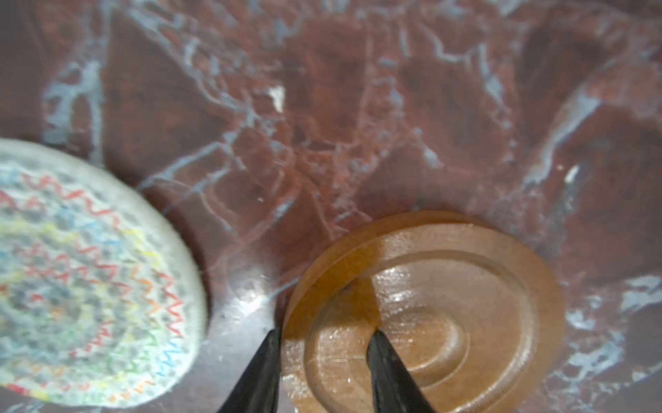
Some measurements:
For this image, determine the depth of the surface at [432, 190]. Use cm.
Answer:
8.1 cm from the camera.
what is distance between the surface at [432, 190] and the surface at [103, 118]
Use cm.
Answer:
About 10.7 cm.
How far back from the lens is the surface at [575, 180] in cm?
Answer:
Depth: 8.1 cm.
What's the distance to the surface at [345, 396] from the camera position in cm?
Answer:
It's roughly 10.1 cm from the lens.
Where along the depth axis is the surface at [103, 118], counting from the camera in cm?
Answer:
Its depth is about 7.1 cm.
what depth is the surface at [368, 135] at
Use cm.
Answer:
It's about 7.4 cm away.
Can you tell how far the surface at [592, 214] is from the camera in cm?
Answer:
The surface at [592, 214] sits about 8.6 cm away.
Give an estimate of the distance between the surface at [592, 214] and the surface at [208, 241]. Use cm.
Answer:
Estimated: 14.0 cm.
